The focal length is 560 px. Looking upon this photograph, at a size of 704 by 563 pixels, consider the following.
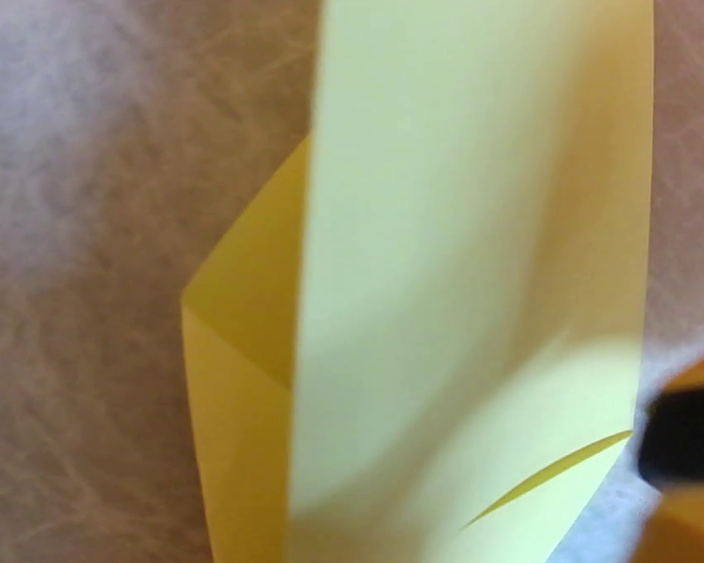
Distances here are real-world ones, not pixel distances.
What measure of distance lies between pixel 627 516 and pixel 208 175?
0.420 ft

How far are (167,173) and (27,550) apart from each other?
6.1cm

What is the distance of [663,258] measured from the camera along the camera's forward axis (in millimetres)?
114

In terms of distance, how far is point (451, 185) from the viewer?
86 millimetres

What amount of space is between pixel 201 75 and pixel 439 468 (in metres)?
0.069

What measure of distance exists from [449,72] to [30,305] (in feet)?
0.232

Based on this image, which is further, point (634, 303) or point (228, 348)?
point (634, 303)

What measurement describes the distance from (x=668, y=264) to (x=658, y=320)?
0.013m

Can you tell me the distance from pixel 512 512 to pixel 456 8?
0.306 ft

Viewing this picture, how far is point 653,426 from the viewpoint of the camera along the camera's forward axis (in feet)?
0.256

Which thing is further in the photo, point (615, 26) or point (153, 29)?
point (615, 26)

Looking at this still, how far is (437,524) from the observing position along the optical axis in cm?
8.6

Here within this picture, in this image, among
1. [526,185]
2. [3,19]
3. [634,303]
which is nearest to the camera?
[3,19]

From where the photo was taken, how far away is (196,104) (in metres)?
0.072

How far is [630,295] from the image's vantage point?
4.33 inches

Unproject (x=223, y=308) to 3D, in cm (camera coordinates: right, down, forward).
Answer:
(-1.8, 0.4, 7.6)

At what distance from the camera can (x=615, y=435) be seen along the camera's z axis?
11.5 centimetres

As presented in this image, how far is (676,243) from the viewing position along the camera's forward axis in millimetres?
116

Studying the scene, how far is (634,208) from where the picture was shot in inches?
4.23

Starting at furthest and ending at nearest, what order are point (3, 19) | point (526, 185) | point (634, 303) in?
point (634, 303), point (526, 185), point (3, 19)

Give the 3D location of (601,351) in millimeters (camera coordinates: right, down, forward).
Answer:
(52, 13, 107)

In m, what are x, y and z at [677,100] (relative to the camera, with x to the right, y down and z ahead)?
(0.079, -0.047, 0.112)
